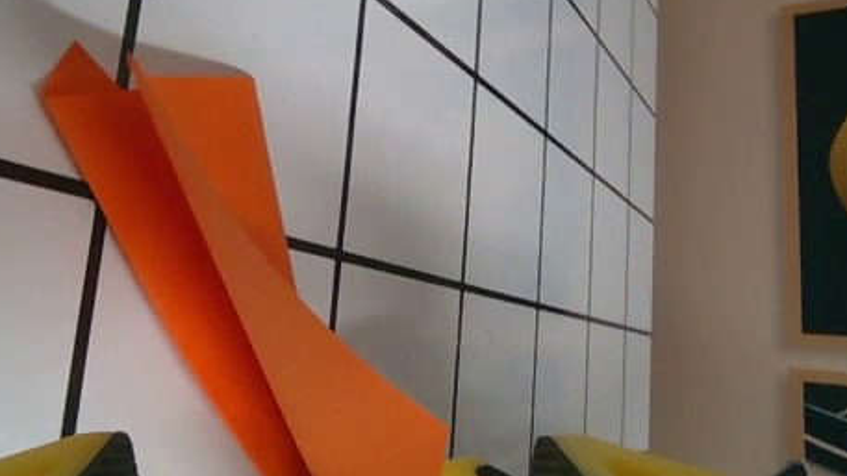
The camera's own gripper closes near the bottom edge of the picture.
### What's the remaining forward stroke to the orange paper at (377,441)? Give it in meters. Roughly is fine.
0.06

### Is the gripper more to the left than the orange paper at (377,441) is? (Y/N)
Y

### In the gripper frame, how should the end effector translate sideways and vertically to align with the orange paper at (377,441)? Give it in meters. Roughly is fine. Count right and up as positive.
[0.01, -0.06]

